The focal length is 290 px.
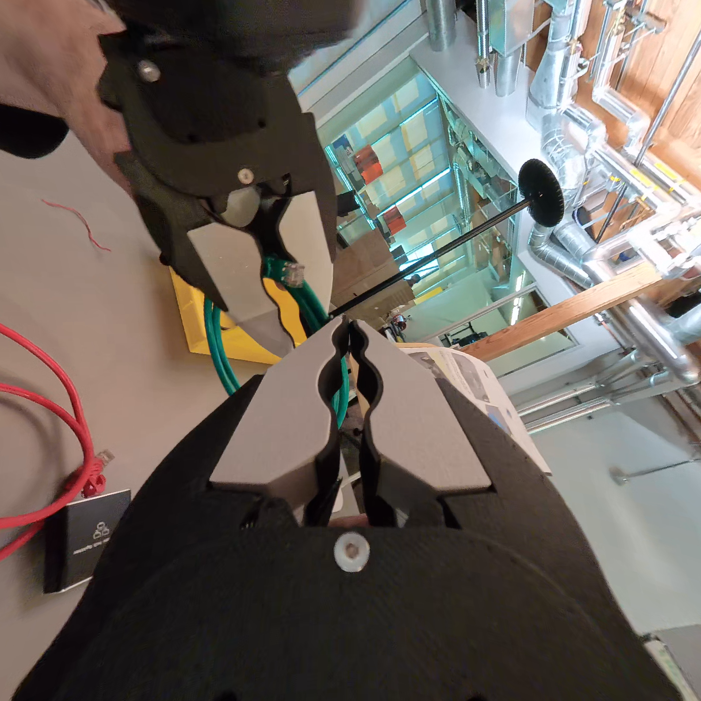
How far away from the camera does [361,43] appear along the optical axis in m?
4.114

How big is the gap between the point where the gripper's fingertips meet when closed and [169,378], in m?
0.339

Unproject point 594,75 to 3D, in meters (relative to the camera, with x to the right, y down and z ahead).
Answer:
(1.992, -2.249, 2.401)

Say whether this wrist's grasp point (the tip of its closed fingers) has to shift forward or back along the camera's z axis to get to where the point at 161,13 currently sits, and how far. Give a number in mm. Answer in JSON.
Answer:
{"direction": "back", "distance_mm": 90}

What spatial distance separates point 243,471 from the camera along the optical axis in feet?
0.218

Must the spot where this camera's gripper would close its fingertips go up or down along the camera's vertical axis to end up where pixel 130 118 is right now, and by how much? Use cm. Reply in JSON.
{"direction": "up", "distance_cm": 6.9}

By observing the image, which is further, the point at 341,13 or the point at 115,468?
the point at 115,468

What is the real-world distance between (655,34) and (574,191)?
110.3 cm

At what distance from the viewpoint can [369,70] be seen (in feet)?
13.904

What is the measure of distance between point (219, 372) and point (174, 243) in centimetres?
8.5

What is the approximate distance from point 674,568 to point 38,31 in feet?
17.277

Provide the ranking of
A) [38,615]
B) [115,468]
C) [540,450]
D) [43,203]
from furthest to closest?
[540,450] → [43,203] → [115,468] → [38,615]

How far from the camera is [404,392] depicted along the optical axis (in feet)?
0.292

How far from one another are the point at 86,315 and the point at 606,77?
3.733 metres

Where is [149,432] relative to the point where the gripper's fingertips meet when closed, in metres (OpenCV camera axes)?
(-0.228, 0.108, 0.181)

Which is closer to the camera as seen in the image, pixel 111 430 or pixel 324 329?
pixel 324 329

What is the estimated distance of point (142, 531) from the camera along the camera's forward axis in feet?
0.182

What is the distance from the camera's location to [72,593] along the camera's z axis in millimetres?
226

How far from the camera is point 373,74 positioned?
13.779ft

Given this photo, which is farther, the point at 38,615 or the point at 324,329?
the point at 38,615

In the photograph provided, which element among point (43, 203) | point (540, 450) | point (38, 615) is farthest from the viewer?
point (540, 450)

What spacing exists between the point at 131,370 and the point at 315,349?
346 millimetres

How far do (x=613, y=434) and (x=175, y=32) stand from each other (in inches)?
194.57

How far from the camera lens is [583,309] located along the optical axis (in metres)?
2.412

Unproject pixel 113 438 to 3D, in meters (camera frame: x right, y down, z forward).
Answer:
(-0.241, 0.090, 0.299)

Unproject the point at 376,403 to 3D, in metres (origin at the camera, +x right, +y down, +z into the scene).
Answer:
(0.008, 0.016, 0.088)

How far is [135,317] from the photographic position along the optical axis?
1.267ft
